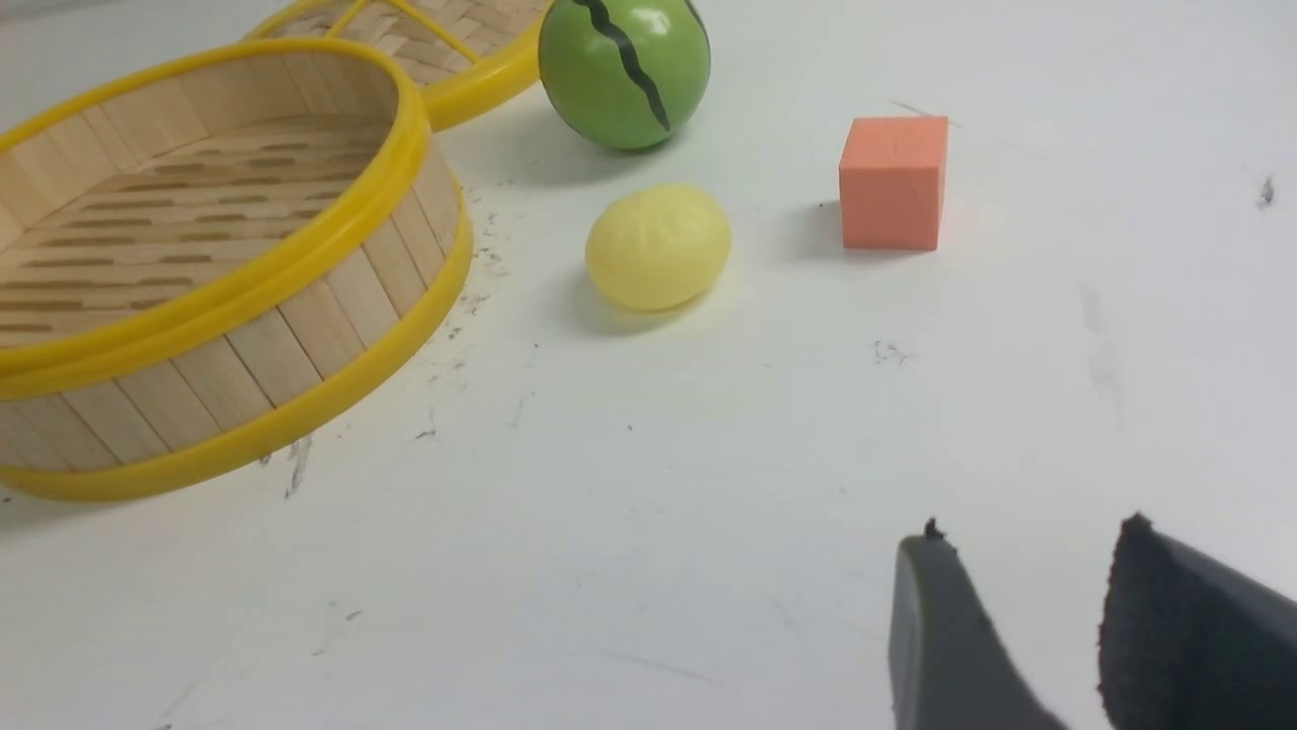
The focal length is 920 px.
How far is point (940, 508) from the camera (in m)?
0.248
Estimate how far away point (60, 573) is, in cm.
31.2
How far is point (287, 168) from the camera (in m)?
0.412
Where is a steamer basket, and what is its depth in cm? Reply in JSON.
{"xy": [236, 236], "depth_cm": 38.2}
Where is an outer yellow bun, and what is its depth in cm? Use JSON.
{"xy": [660, 234], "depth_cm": 31.0}
